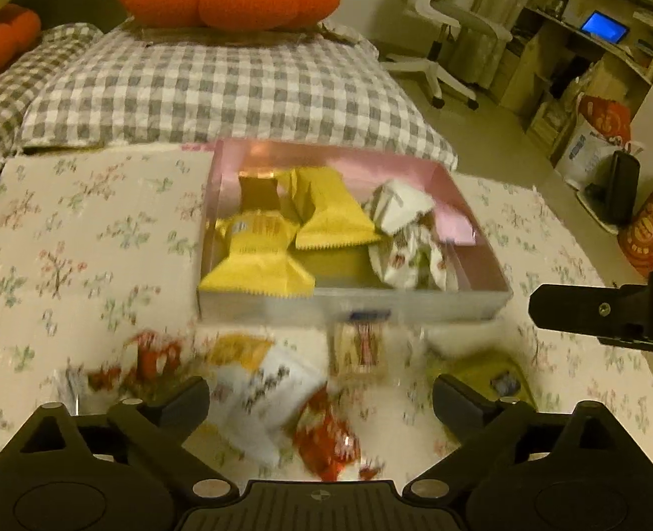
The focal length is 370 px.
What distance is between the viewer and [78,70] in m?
0.360

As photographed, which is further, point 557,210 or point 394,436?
point 557,210

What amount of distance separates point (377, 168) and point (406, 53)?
80.53 inches

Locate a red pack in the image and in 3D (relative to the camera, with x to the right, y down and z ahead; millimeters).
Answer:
[328, 444], at (1, 104, 199)

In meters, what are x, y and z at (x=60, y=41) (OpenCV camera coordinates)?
(-0.495, -0.434, 0.471)

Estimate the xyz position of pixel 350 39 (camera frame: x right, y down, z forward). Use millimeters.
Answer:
(45, -426, 609)

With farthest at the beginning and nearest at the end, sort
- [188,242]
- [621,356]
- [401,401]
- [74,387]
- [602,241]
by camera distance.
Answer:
[602,241] → [621,356] → [188,242] → [401,401] → [74,387]

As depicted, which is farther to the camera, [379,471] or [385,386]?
[385,386]

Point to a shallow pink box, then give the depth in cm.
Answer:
(481, 249), 33.1 cm

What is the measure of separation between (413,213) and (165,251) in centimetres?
21.6

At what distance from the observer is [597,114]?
48.65 inches

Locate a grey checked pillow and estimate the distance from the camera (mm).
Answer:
(220, 90), 398 mm

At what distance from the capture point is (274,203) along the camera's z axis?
1.124ft

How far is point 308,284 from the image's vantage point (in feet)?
0.778

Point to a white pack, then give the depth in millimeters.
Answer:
[266,394], 222 millimeters

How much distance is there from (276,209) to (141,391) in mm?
200

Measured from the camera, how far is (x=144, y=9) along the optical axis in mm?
386

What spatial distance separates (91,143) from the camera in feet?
1.180

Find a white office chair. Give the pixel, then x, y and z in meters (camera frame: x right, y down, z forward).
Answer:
[482,22], at (0.691, -1.098, 1.304)

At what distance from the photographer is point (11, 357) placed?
0.638 ft

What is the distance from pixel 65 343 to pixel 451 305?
29.5 centimetres

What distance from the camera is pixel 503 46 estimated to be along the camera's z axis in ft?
5.903

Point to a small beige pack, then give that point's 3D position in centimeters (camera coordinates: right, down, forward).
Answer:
[358, 347], at (2.2, 5.7, 25.3)
